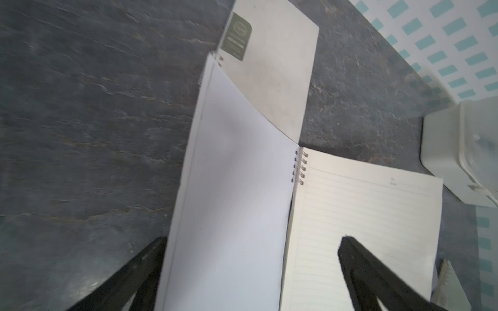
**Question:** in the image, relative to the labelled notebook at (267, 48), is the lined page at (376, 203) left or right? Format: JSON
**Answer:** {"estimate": "right"}

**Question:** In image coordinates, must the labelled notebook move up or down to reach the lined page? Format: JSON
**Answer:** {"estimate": "down"}

